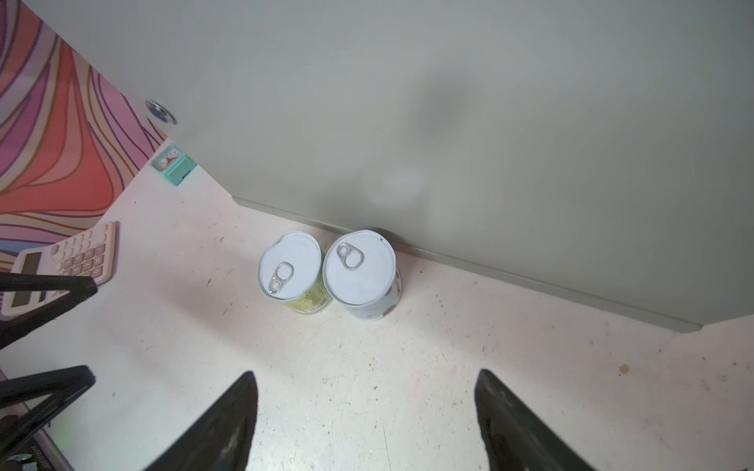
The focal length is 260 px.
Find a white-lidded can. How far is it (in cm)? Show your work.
Pixel: (359, 269)
Edges: (324, 285), (397, 267)
Size in pixels = √((397 − 324)² + (285 − 267)²) = 75 px
Actual size ≈ 7.3 cm
Depth = focal length × actual size / size in pixels = 260 × 7.3 / 75 = 25.3 cm
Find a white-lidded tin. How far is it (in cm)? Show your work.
Pixel: (289, 270)
Edges: (258, 282), (321, 268)
Size in pixels = √((321 − 258)² + (282 − 268)²) = 65 px
Actual size ≈ 7.1 cm
Depth = focal length × actual size / size in pixels = 260 × 7.1 / 65 = 28.4 cm
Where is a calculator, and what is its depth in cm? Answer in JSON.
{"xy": [82, 256], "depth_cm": 44.2}
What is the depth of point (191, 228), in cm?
43.6
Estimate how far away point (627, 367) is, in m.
0.23
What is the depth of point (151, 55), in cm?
19.5
